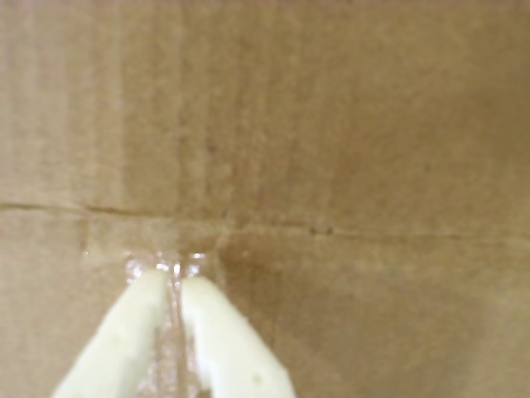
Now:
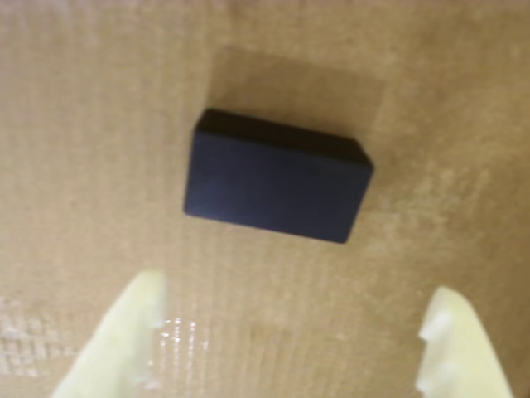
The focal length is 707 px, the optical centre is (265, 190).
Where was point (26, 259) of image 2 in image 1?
out of view
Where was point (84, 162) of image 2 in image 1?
out of view
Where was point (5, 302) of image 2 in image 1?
out of view
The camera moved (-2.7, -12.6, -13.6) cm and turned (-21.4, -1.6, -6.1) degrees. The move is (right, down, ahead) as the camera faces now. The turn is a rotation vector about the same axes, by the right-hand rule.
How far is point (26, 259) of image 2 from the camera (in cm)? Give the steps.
Same point in image 1: out of view, so can't triangulate
Estimated depth ~ 16.8 cm
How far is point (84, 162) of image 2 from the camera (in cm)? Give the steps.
Same point in image 1: out of view, so can't triangulate
Estimated depth ~ 15.1 cm
